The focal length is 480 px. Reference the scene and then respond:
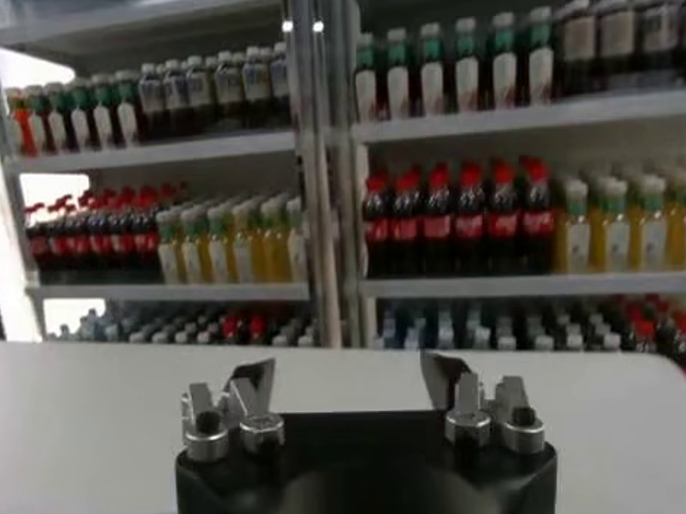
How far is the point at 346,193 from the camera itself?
1.102 meters

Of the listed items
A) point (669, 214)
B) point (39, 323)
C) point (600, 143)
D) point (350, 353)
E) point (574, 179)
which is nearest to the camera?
point (350, 353)

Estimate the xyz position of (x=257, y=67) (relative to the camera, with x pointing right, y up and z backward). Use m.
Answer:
(-0.199, 0.442, -1.128)

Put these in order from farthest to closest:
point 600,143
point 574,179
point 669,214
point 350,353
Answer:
point 600,143 → point 574,179 → point 669,214 → point 350,353

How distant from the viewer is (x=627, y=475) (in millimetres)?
360

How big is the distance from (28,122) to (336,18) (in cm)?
90.2

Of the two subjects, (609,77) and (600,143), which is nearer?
(609,77)

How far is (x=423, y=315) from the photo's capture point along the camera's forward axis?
127.6 centimetres

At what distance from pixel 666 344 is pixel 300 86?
93.5 centimetres

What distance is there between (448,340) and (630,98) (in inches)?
24.04

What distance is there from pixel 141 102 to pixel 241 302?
59.7cm

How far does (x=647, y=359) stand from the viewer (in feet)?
1.716

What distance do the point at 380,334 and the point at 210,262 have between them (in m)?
0.473

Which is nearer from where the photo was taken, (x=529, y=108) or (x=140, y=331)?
(x=529, y=108)

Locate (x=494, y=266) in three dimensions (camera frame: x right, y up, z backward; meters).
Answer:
(0.337, -0.021, -1.074)

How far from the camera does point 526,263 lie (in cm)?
106.3

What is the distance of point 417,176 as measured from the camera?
1109 mm

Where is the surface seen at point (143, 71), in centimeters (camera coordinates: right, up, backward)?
(-50.4, 46.6, -121.3)

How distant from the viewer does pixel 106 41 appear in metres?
1.370

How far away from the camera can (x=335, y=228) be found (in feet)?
3.467

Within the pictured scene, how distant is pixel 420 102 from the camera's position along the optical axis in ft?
3.541

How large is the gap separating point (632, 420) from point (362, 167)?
2.852 ft

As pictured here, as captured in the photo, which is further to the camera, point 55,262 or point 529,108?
point 55,262
